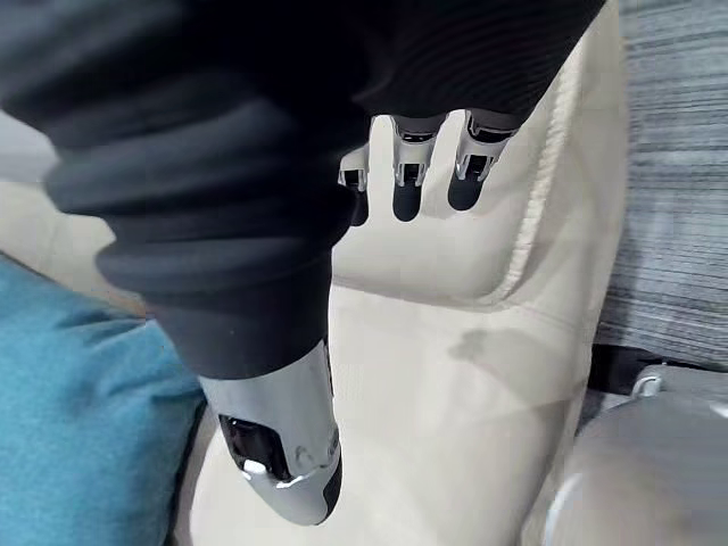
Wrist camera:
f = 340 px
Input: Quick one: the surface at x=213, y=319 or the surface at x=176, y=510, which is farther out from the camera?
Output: surface at x=176, y=510
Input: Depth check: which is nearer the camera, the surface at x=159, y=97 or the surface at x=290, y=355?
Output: surface at x=159, y=97
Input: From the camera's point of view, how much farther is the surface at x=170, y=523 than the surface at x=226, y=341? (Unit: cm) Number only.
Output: 30.4
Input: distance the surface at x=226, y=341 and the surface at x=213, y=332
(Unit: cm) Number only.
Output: 0.3
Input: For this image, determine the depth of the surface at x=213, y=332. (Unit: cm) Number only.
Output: 6.4
